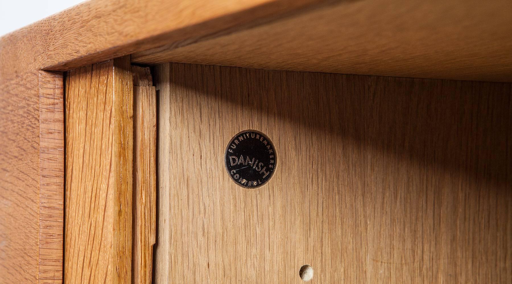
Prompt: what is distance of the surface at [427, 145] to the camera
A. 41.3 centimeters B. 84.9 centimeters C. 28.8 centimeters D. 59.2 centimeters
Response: C.

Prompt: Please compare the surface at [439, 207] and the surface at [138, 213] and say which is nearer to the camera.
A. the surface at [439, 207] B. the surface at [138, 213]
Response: B.

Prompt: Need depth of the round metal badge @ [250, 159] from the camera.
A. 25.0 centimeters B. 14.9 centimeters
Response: A.

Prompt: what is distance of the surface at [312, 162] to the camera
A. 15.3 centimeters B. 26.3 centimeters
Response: B.

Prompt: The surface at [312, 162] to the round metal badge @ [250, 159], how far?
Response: 2.5 centimeters

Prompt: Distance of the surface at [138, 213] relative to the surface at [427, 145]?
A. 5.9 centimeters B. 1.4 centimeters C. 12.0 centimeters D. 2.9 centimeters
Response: C.

